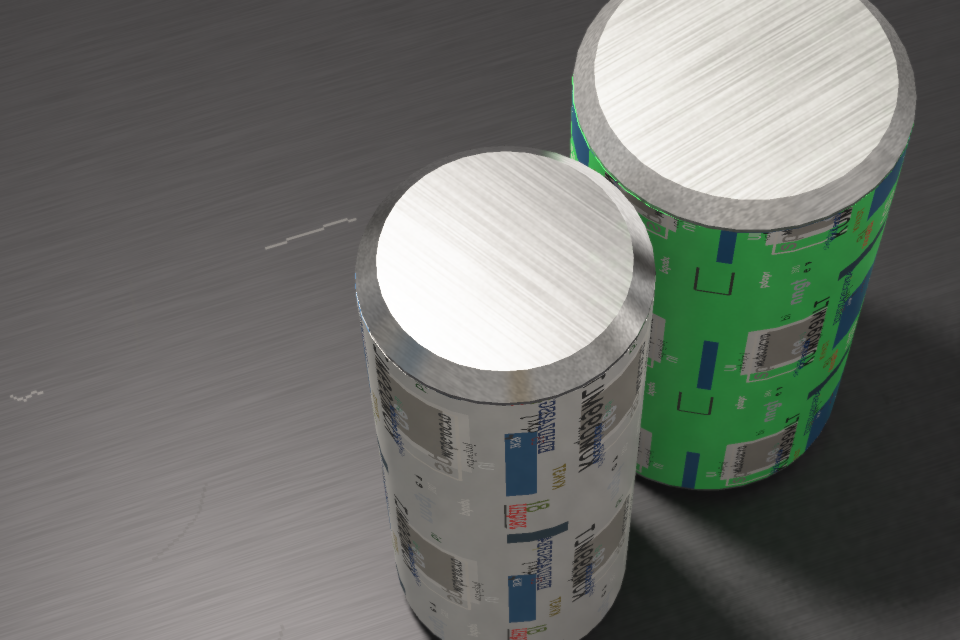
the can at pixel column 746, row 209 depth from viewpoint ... 371 millimeters.
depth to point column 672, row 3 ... 393 millimeters.
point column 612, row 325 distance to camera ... 344 millimeters.
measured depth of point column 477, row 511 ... 382 millimeters.
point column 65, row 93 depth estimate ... 537 millimeters.
